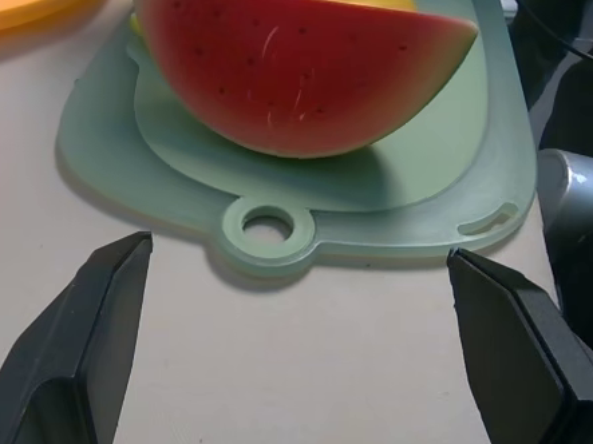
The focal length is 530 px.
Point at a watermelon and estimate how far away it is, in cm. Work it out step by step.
Location: (299, 76)
Edges: (151, 53), (432, 97)
Size in pixels = sqrt((432 - 151)^2 + (97 - 53)^2) = 284 px
Actual size ≈ 11.7 cm
Distance = focal length * actual size / size in pixels = 530 * 11.7 / 284 = 21.8 cm
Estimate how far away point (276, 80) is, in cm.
20.6
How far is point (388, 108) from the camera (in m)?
0.196
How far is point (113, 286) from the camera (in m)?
0.098
